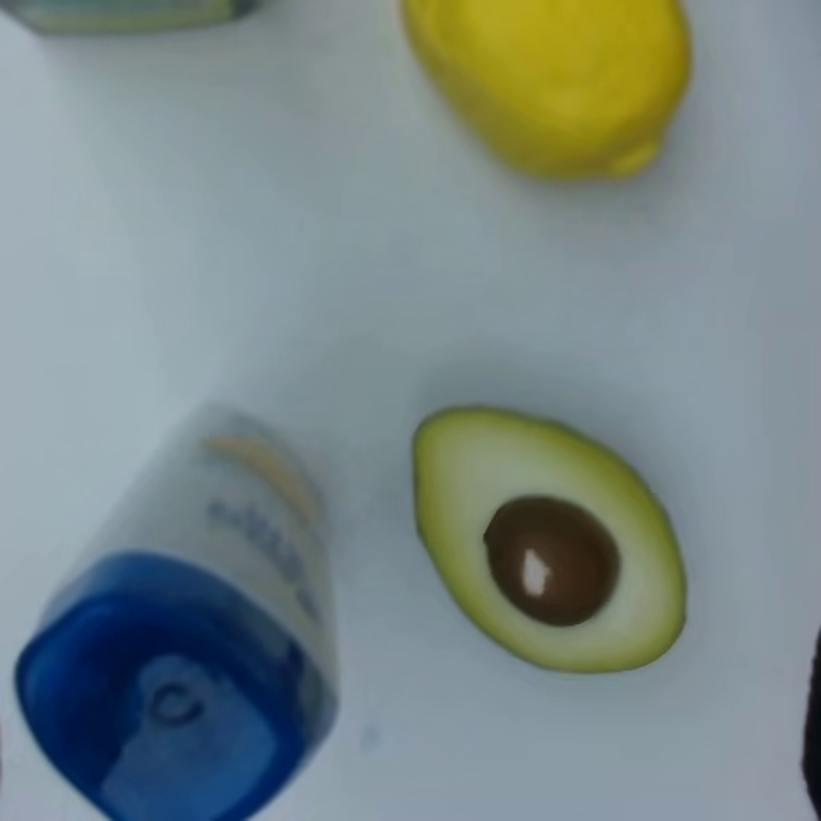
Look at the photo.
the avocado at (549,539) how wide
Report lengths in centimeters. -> 6.9
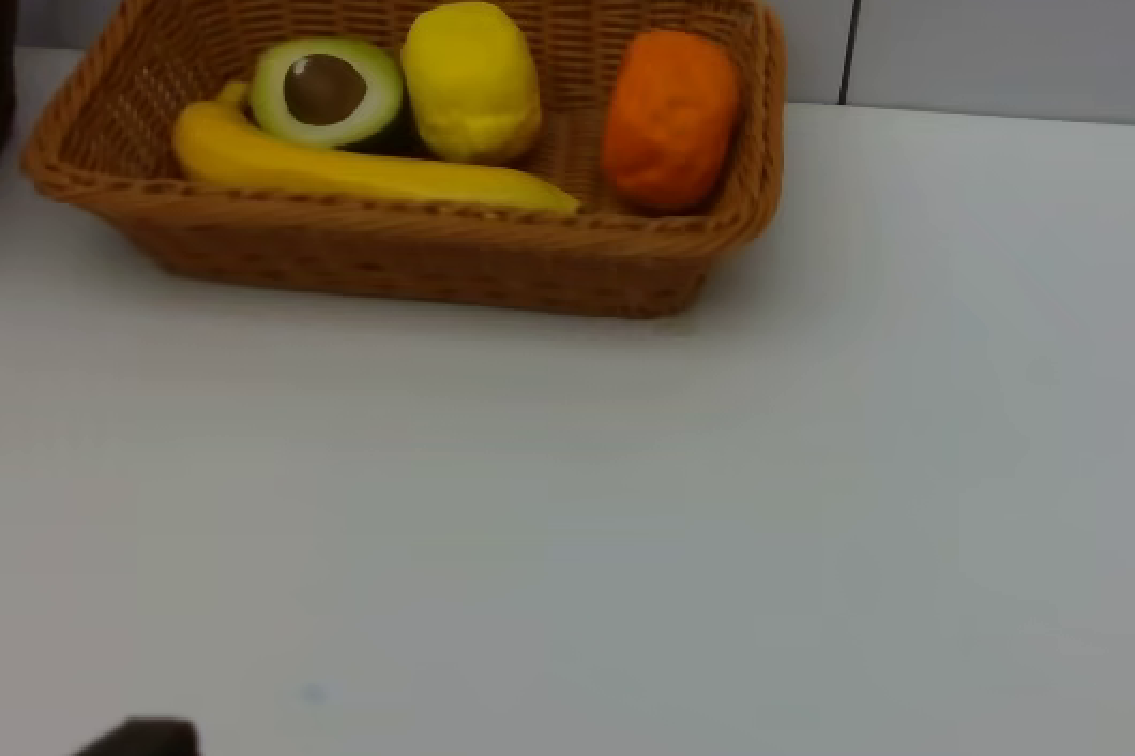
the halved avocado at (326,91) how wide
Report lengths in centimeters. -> 6.8
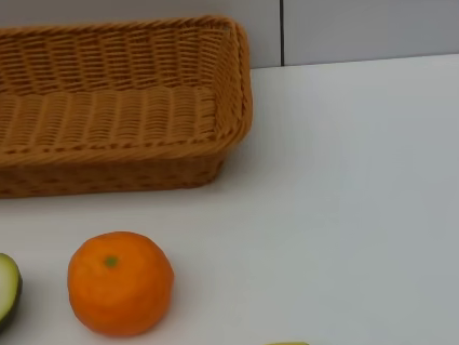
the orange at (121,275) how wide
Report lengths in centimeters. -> 6.9
